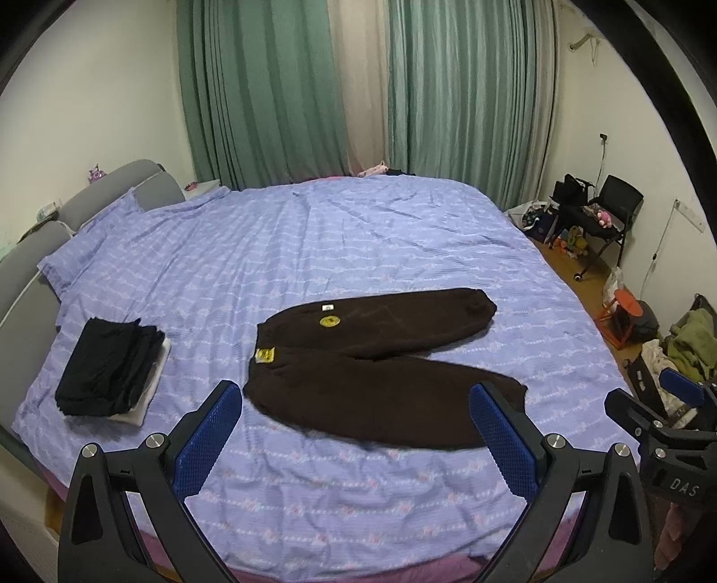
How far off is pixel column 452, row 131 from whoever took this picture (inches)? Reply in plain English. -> Along the camera's viewing axis, pixel column 452, row 131 is 71.2 inches out.
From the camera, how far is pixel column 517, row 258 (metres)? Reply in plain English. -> The distance from the camera to pixel column 517, row 258 is 0.826 metres.
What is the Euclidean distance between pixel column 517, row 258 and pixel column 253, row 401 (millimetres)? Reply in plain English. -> The segment joining pixel column 517, row 258 and pixel column 253, row 401 has a length of 894 millimetres.
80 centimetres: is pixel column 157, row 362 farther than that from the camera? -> no
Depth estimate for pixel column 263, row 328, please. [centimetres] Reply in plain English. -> From the viewpoint of this photo, pixel column 263, row 328 is 57.9 centimetres away.
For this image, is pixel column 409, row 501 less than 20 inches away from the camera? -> yes
